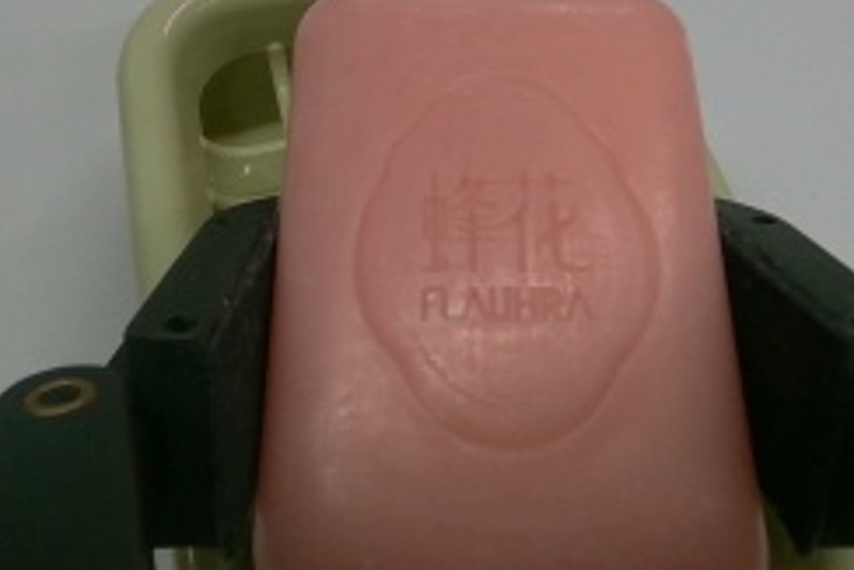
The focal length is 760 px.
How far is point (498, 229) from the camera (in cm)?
8.2
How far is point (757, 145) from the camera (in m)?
0.154
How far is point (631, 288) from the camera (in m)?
0.080
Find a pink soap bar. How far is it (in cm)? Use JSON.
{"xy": [512, 480], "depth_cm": 7.3}
